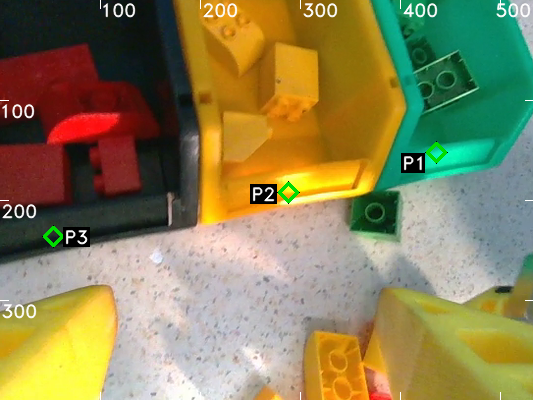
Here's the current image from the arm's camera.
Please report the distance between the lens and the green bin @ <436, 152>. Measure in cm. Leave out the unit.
26.2
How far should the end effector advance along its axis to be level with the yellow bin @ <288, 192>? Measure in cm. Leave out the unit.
13.2
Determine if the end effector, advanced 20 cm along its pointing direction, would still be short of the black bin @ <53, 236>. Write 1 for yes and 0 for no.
0
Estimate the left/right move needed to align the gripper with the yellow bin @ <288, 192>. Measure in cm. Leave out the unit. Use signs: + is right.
+2.6
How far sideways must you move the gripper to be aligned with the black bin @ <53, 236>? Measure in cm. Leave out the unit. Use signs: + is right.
-9.6
